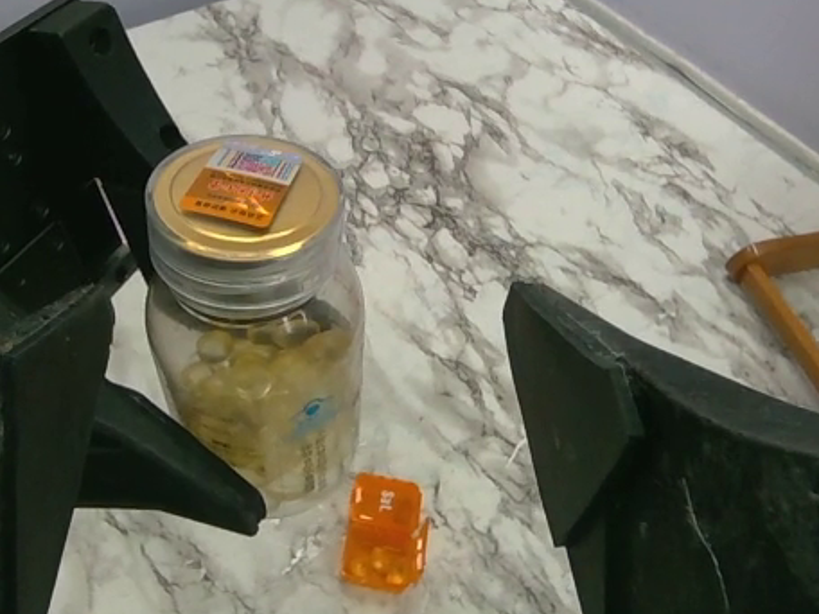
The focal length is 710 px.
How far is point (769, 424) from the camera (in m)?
0.074
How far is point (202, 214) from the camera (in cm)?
13.3
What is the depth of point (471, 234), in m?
0.562
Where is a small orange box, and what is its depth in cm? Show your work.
Location: (387, 534)
Opposite edges: (346, 528), (426, 539)
Size in pixels = √((426 − 346)² + (539 − 528)²) = 81 px
Actual size ≈ 4.5 cm
Depth = focal length × actual size / size in pixels = 710 × 4.5 / 81 = 39.4 cm
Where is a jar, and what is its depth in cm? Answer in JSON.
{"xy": [255, 306], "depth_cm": 13.8}
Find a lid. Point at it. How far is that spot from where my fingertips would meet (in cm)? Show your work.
Where the fingertips would meet: pixel (308, 296), depth ≈ 14.9 cm
Lid: pixel (232, 270), depth ≈ 13.0 cm
Forward = object depth − fingertip depth = 13.0 − 14.9 = -1.9 cm
Right of the fingertips ≈ -1.3 cm
Down from the fingertips ≈ -0.7 cm
Total distance = √(forward² + right² + down²) = √((-1.9)² + (-1.3)² + (-0.7)²) = 2.4 cm
